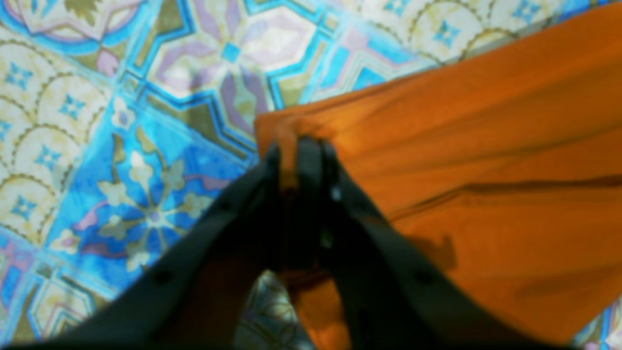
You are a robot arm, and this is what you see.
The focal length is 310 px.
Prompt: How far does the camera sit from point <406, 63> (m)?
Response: It's about 0.158 metres away.

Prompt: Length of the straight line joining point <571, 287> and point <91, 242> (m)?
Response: They're about 0.243 metres apart.

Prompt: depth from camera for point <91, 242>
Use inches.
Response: 6.4 inches.

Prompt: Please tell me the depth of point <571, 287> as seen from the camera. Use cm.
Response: Maybe 15.0 centimetres.

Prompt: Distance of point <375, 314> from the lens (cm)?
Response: Maybe 7.4 centimetres.

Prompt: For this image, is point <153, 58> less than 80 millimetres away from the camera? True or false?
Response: false

